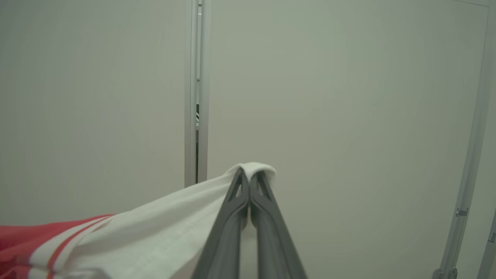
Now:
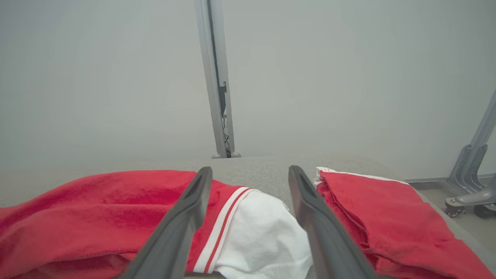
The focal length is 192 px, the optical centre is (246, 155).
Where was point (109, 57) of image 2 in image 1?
[93, 170]
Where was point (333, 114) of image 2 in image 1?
[304, 237]
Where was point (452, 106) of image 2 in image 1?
[415, 233]
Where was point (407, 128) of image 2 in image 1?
[376, 253]
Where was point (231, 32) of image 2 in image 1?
[212, 162]
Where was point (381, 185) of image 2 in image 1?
out of view
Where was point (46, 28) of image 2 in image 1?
[41, 138]
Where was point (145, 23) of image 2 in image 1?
[135, 147]
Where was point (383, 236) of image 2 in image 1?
out of view
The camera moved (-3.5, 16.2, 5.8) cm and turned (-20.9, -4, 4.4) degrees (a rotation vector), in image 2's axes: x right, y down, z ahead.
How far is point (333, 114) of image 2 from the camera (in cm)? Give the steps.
In image 1: (304, 237)
Lens distortion: small
Without the rotation = (304, 237) rotated by (20.9, 4, -4.4) degrees = (317, 159)
Parallax in y = 159 - 114 = 45 px
Pixels from centre = 159 - 155 = 4 px
Depth = (focal length · move down - pixels from centre · move ahead) / parallax = (192 · 16.2 - 4 · 5.8) / 45 = (3110.4 - 23.2) / 45 = 3087.2 / 45 = 68.6 cm
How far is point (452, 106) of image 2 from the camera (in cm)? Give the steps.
In image 1: (415, 233)
Lens distortion: too large to triangulate
Depth ≈ 66.3 cm
